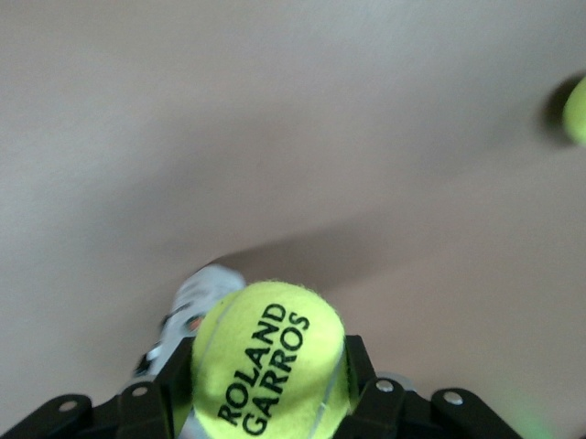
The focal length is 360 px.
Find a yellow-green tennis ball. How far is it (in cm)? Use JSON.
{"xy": [269, 370], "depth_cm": 11.6}
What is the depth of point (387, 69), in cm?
31.9
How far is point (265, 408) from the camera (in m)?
0.11
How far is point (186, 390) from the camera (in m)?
0.13
